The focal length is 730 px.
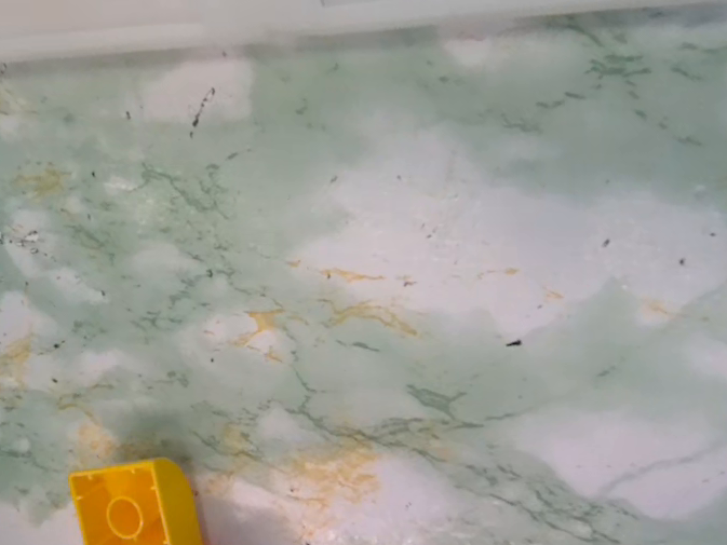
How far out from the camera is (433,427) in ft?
0.690

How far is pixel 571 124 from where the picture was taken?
7.84 inches

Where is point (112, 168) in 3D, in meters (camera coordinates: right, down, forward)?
(-0.081, -0.031, 0.228)

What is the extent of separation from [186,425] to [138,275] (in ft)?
0.159

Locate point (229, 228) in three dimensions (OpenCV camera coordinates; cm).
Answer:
(-4.1, -1.2, 22.1)

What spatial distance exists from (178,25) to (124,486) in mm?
125

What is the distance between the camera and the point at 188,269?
0.736ft

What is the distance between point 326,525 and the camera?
8.62 inches

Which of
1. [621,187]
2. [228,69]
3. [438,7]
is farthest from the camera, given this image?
[228,69]

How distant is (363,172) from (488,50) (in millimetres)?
43

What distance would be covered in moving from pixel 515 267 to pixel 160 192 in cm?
10.8

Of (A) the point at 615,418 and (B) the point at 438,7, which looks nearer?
(B) the point at 438,7

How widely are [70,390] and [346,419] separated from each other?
9.7 cm

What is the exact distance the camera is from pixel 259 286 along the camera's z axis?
0.219m

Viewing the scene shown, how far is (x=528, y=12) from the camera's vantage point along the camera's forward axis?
0.563ft

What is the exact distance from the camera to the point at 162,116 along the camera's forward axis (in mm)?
223

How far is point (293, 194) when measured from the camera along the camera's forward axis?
0.708ft

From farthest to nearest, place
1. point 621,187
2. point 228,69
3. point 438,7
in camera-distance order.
point 228,69 → point 621,187 → point 438,7

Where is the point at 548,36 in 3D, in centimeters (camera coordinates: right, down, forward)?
(4.5, -5.5, 19.9)

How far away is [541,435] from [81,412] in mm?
148

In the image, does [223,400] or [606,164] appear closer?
[606,164]

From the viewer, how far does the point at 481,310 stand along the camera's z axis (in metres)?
0.206

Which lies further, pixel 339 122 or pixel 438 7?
pixel 339 122
